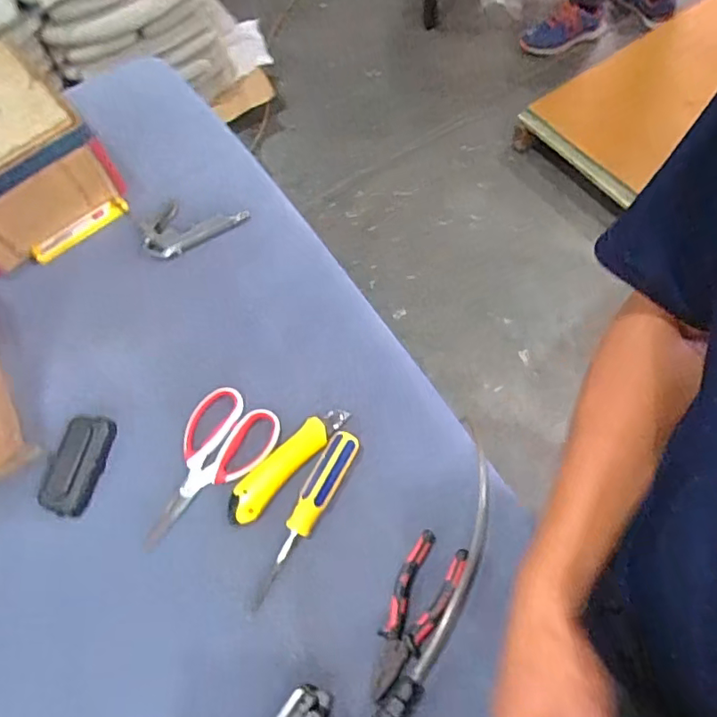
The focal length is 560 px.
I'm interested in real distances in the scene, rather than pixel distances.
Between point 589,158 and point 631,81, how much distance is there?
243mm

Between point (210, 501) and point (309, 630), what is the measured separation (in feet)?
0.543

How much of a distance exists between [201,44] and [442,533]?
1.625m

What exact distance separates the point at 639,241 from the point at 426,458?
33.5 centimetres

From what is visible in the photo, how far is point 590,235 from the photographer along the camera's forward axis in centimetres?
155.7

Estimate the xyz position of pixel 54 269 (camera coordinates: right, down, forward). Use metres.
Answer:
(-0.387, -0.113, 0.719)

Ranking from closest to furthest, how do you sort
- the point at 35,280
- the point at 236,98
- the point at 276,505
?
the point at 276,505, the point at 35,280, the point at 236,98

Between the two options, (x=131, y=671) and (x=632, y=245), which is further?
(x=131, y=671)

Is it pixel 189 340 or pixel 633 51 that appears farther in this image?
pixel 633 51

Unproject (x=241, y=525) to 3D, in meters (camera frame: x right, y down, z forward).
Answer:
(-0.120, 0.173, 0.574)

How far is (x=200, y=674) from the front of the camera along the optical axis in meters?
0.531

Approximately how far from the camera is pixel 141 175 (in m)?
0.790

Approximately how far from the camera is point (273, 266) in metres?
0.728

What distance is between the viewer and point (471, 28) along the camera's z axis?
206.0 cm

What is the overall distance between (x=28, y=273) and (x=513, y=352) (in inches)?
43.90

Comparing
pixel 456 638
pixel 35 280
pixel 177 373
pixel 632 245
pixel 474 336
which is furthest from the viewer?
pixel 474 336

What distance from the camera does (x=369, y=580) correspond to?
0.541 metres

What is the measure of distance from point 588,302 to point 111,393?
3.977 feet

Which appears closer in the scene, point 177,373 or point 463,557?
point 463,557

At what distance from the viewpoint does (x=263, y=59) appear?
6.401 ft

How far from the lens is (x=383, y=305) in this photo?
5.134ft

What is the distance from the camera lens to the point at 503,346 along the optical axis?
1.475m

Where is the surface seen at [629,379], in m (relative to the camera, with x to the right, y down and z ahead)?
(0.174, 0.014, 0.354)
